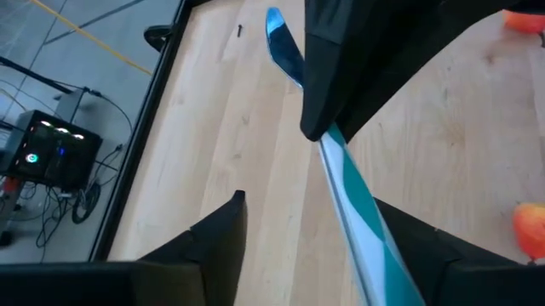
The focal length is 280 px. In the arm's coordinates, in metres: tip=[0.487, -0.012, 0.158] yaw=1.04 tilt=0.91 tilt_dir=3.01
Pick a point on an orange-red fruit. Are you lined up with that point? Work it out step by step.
Orange-red fruit: pixel (529, 216)
Where the gripper would land, going straight down: (370, 252)
Gap right in the picture: about 0.108 m
Gap up in the picture: about 0.012 m
Picture right, in the arm's axes = (cos(yaw), sin(yaw)) = (cos(1.04), sin(1.04)) = (0.506, 0.862)
Picture up, in the arm's axes = (-sin(yaw), cos(yaw)) = (-0.862, 0.506)
Move = gap right * picture right + gap up * picture up = 0.108 * (0.506, 0.862) + 0.012 * (-0.862, 0.506) = (0.044, 0.099) m
Target = tip + move = (0.487, -0.012) + (0.044, 0.099) = (0.531, 0.087) m
Distance to move = sqrt(0.044^2 + 0.099^2) = 0.108 m
Lined up (within 0.02 m)? 0.108 >= 0.02, so no
